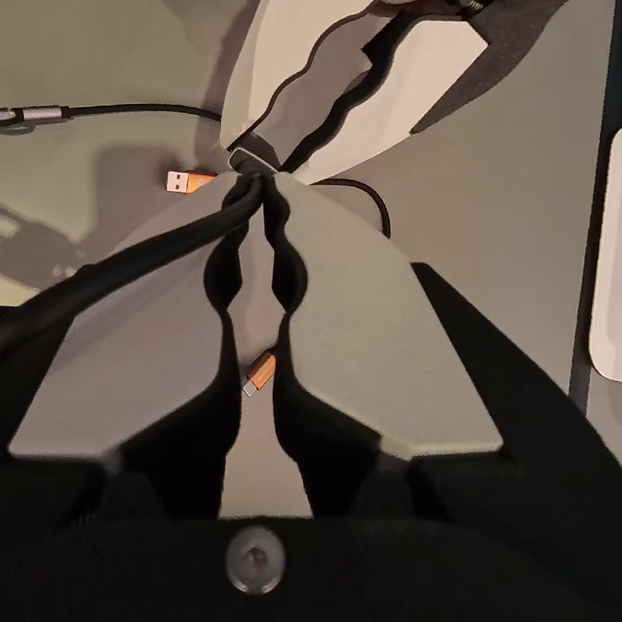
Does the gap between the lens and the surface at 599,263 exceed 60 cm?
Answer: Nope.
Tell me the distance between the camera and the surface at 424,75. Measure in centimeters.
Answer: 17.1 cm.
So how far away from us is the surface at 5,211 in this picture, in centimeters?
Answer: 24.5 cm.
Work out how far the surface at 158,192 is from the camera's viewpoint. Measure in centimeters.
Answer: 28.0 cm.
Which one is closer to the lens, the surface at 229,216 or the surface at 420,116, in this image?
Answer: The surface at 229,216.
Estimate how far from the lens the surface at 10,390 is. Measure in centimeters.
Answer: 7.2 cm.
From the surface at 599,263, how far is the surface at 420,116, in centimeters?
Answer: 34.2 cm.
